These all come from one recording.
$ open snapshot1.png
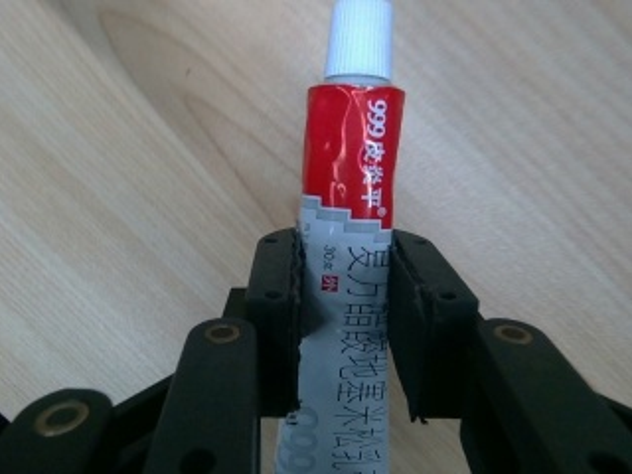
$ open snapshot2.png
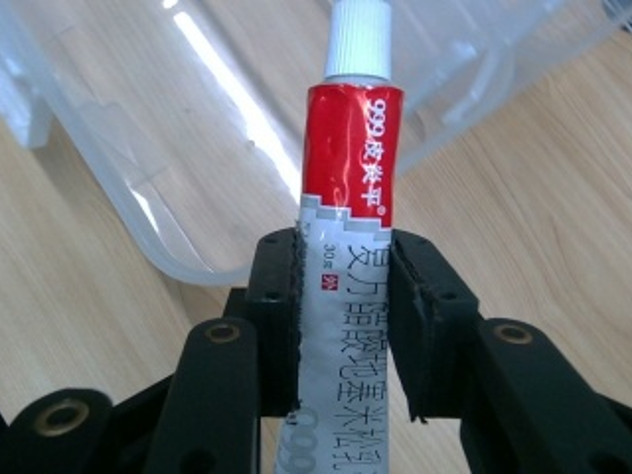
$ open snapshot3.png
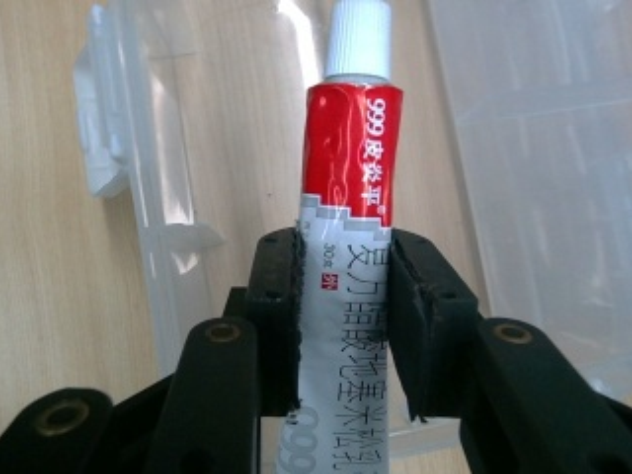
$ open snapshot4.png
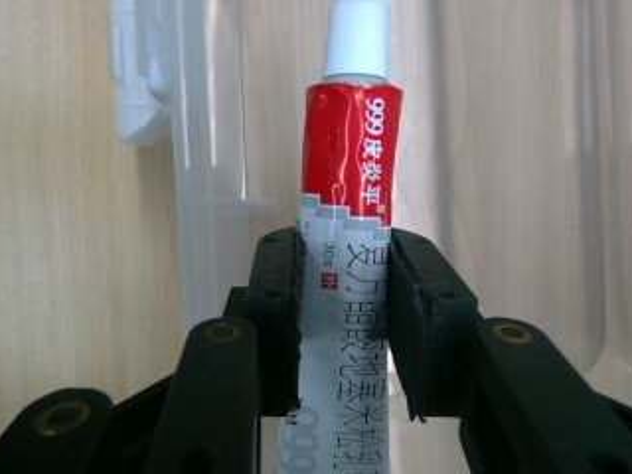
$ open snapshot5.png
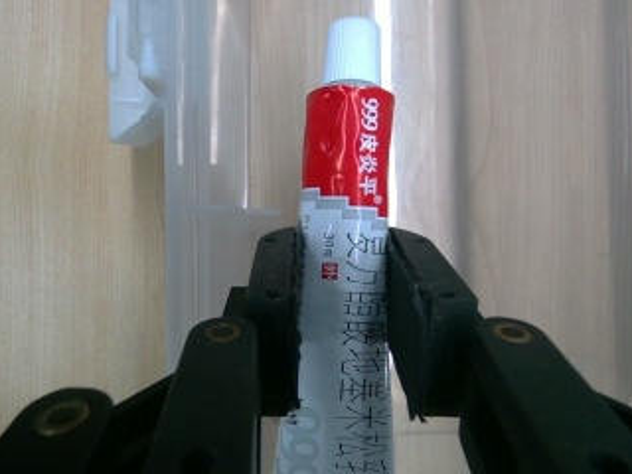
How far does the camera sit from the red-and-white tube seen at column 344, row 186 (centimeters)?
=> 9.4 cm
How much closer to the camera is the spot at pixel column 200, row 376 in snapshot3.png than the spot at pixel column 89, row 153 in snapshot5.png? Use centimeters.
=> 12.8 cm
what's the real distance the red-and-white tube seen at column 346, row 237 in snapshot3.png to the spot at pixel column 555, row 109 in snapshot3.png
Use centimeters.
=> 26.4 cm
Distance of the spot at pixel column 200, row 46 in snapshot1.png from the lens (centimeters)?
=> 13.6 cm
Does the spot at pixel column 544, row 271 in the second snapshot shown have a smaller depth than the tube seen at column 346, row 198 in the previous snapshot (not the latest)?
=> no
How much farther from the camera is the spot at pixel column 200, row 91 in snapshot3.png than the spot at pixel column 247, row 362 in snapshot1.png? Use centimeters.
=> 19.9 cm
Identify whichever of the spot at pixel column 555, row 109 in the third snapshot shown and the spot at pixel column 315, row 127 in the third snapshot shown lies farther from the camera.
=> the spot at pixel column 555, row 109 in the third snapshot shown
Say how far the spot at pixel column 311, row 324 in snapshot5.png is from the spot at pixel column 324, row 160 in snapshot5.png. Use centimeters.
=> 3.7 cm
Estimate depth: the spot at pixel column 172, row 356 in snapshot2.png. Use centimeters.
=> 26.1 cm
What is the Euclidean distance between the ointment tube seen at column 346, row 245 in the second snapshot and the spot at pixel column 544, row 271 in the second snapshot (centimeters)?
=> 24.0 cm
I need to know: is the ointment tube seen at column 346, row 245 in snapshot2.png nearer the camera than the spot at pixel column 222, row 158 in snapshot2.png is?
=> yes
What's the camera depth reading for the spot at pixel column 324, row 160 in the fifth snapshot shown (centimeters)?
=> 9.5 cm
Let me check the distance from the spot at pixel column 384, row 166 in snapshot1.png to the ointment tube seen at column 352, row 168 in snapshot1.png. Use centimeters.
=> 0.7 cm
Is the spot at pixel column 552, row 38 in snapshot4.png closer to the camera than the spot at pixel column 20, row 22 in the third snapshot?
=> yes
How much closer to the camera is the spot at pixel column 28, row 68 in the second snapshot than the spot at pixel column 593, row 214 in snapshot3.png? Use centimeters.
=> 10.3 cm
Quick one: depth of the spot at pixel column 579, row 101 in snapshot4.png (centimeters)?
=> 21.7 cm
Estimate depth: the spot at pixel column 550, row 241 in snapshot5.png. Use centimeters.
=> 19.9 cm
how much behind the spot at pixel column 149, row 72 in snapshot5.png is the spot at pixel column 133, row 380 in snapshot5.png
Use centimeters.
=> 8.9 cm
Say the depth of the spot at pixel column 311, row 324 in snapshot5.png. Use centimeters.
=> 9.6 cm
